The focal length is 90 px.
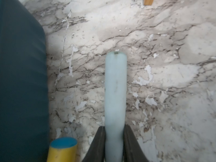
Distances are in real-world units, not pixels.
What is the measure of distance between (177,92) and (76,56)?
136 mm

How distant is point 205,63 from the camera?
9.9 centimetres

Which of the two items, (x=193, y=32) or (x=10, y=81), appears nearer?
(x=10, y=81)

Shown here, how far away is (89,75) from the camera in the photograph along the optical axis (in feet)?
0.403

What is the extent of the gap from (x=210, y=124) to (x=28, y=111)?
17.6cm

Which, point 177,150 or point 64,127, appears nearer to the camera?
point 177,150

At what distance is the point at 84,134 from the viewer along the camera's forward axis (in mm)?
107

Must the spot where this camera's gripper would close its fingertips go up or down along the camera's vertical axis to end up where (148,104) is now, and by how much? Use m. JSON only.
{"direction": "up", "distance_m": 0.026}

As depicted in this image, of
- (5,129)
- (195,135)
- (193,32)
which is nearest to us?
(5,129)

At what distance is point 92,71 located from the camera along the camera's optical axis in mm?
124

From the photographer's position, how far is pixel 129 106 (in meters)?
0.104

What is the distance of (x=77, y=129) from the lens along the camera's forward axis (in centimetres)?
10.9

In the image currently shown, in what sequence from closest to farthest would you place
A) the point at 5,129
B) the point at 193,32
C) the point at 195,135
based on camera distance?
the point at 5,129
the point at 195,135
the point at 193,32

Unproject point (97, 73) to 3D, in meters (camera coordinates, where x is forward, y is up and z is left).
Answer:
(0.122, 0.009, 0.014)

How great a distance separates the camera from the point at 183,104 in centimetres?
9.4

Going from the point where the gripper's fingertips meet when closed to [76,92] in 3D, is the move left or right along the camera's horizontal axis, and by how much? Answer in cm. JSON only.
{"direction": "left", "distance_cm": 4.6}

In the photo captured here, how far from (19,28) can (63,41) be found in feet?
0.171

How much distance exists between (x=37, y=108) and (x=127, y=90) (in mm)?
99

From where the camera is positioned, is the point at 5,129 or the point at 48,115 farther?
the point at 48,115

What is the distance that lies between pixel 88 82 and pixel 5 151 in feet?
0.272

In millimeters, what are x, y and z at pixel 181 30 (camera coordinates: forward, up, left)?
(113, 61, -96)

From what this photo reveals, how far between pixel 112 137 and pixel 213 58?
13.8 centimetres

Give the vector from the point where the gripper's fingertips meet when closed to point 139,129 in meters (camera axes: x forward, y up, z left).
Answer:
(0.001, 0.001, -0.030)

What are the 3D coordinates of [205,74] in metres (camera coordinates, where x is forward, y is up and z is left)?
(0.097, 0.007, -0.109)

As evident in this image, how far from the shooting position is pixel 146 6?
132 mm

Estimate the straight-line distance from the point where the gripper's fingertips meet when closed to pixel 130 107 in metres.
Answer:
0.031

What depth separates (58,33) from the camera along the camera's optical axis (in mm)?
151
